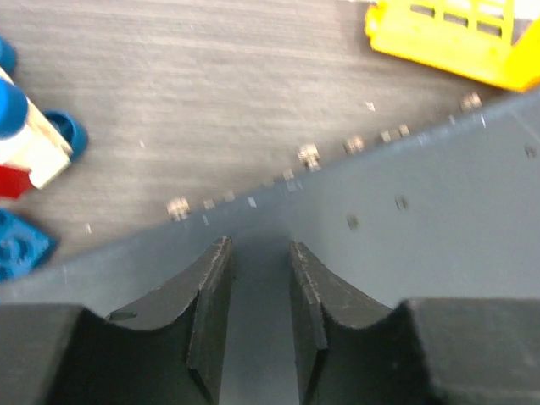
(1) From this vantage point, how far off is pixel column 226, row 135?
A) 20 centimetres
B) 37 centimetres
Solution: A
(2) Which object, pixel column 535, row 272 or the yellow box at column 465, row 34, has more distance to the camera?
A) pixel column 535, row 272
B) the yellow box at column 465, row 34
Solution: B
(3) Need depth of pixel column 45, row 79 from the camera.
A) 34 centimetres
B) 20 centimetres
Solution: B
(4) Find the real distance, not the image one, between pixel column 368, row 63 and the yellow box at column 465, row 34.
A) 13 centimetres
B) 6 centimetres
C) 3 centimetres
D) 29 centimetres
Solution: B
(5) Which is further off, pixel column 368, row 63 or pixel column 448, row 219?
A) pixel column 448, row 219
B) pixel column 368, row 63
Solution: B
(6) How far is pixel column 45, row 79 located from pixel column 535, row 272?
A) 43 centimetres
B) 26 centimetres
C) 16 centimetres
D) 10 centimetres
Solution: B
(7) What's the distance from my viewpoint to pixel column 270, row 301?
A) 73 centimetres
B) 43 centimetres
C) 25 centimetres
D) 15 centimetres
Solution: D
